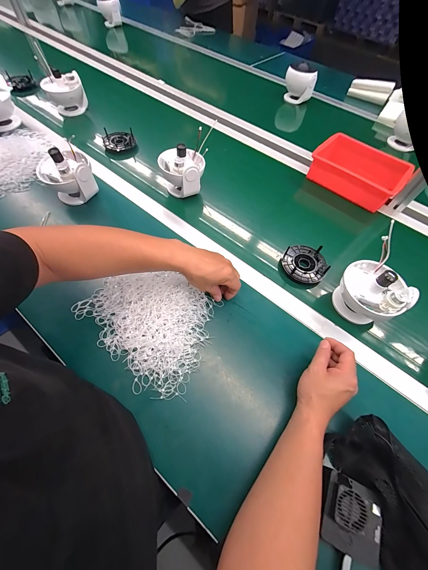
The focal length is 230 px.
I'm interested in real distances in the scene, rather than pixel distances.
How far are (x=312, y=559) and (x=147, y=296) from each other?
411 millimetres

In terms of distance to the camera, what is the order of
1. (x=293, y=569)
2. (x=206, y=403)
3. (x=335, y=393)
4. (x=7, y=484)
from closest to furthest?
1. (x=7, y=484)
2. (x=293, y=569)
3. (x=335, y=393)
4. (x=206, y=403)

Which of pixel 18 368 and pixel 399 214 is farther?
pixel 399 214

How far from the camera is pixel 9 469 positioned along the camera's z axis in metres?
0.18

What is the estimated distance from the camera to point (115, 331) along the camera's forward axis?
0.42 metres

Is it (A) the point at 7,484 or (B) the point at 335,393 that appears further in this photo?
(B) the point at 335,393

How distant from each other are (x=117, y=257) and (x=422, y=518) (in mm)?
525

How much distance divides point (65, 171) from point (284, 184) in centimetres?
64.0

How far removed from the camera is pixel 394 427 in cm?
38.1

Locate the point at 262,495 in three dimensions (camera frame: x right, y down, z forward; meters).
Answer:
(0.061, 0.267, 0.291)

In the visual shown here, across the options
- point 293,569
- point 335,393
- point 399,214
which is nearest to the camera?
point 293,569

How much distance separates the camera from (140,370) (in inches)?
15.61

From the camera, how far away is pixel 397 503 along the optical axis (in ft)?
0.96

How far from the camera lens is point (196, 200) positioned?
640 mm

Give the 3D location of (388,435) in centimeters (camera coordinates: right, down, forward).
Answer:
(23.9, 20.8, 31.7)

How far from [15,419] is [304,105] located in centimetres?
128.8

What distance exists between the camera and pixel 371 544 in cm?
28.5

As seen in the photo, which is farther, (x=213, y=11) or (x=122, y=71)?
(x=213, y=11)

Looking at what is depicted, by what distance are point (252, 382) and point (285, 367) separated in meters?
0.07

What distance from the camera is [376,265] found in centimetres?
46.1

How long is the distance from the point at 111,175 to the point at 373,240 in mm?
823

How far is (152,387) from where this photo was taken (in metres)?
0.39

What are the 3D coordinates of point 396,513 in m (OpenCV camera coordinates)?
(0.231, 0.290, 0.291)
